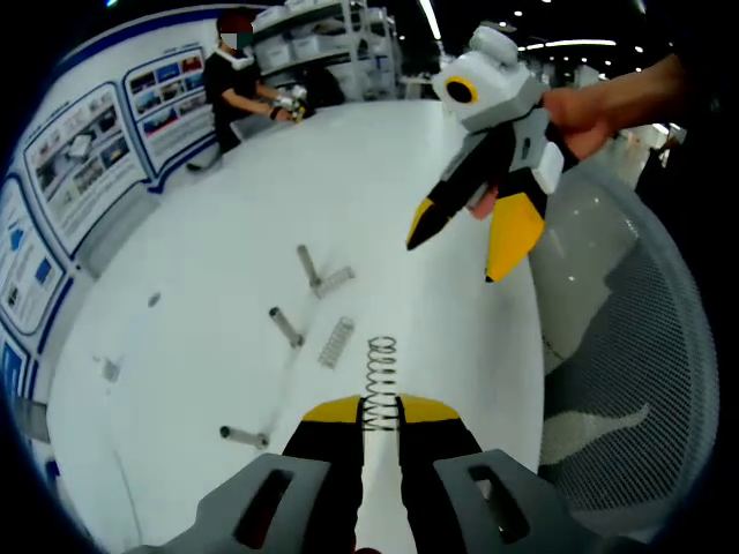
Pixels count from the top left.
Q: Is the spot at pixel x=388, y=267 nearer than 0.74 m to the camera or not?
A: Yes.
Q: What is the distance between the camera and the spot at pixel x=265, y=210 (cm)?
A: Approx. 43.8 cm.
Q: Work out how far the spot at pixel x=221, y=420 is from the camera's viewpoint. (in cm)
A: Approx. 18.8 cm.
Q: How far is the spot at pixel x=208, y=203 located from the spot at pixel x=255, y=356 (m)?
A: Approx. 0.529 m.
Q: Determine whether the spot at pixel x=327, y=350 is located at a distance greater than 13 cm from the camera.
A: Yes.
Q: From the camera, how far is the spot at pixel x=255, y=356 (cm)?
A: Approx. 23.7 cm.
